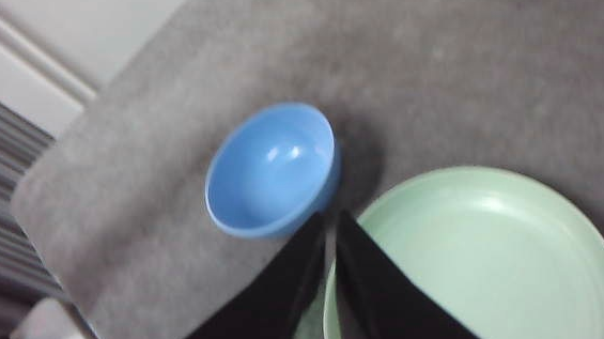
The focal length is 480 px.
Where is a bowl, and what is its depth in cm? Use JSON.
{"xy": [275, 169], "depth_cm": 48.8}
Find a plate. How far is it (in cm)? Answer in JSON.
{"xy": [489, 241], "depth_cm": 35.4}
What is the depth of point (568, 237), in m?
0.328
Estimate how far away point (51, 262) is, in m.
0.579
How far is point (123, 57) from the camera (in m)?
1.430
